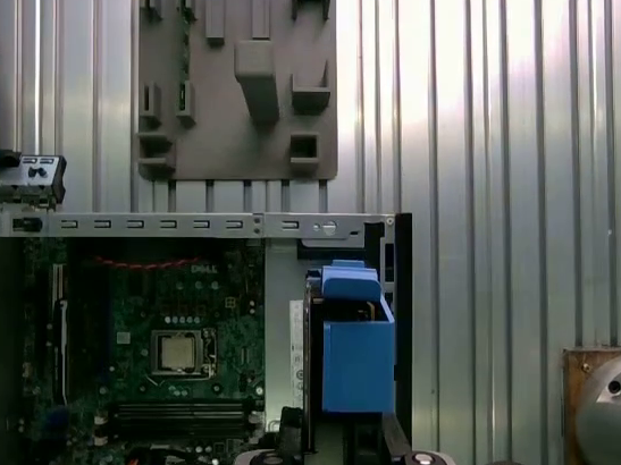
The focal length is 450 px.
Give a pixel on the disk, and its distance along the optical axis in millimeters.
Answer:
[315, 352], 129 millimeters

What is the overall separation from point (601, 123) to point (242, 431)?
0.51 metres

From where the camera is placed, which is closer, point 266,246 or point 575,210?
point 266,246

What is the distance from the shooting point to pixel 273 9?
1.552 feet

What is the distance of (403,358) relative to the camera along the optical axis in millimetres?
303

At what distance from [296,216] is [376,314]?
7.05 inches

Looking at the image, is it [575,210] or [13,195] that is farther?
[575,210]

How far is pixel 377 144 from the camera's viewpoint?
483 millimetres

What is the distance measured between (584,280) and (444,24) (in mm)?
319

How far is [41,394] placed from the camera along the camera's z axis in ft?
1.46

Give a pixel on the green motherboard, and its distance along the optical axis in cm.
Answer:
(166, 352), 44.6 cm

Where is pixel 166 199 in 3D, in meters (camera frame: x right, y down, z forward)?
(-0.151, -0.035, 0.472)

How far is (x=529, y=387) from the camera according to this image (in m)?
0.48

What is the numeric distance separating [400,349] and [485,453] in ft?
0.87

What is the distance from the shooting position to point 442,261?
0.48 metres

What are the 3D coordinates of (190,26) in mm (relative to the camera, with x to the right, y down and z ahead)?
(-125, -214, 468)

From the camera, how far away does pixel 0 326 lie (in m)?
0.41

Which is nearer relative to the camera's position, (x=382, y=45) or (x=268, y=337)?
(x=268, y=337)

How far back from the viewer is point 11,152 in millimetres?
341
